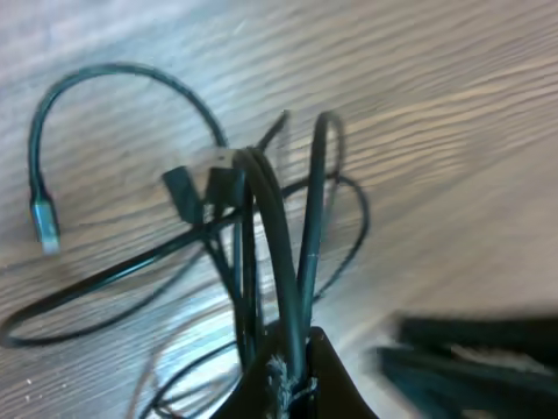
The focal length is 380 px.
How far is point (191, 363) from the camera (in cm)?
27.0
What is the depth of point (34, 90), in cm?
20.8
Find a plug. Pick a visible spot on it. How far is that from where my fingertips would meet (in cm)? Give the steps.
Where the fingertips would meet: at (299, 344), depth ≈ 9.5 cm
Plug: at (42, 205), depth ≈ 21.8 cm
Forward = object depth − fingertip depth = 21.8 − 9.5 = 12.3 cm
Right of the fingertips ≈ -15.1 cm
Down from the fingertips ≈ -3.6 cm
Total distance = √(forward² + right² + down²) = √(12.3² + (-15.1)² + (-3.6)²) = 19.8 cm
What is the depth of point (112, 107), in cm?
22.4
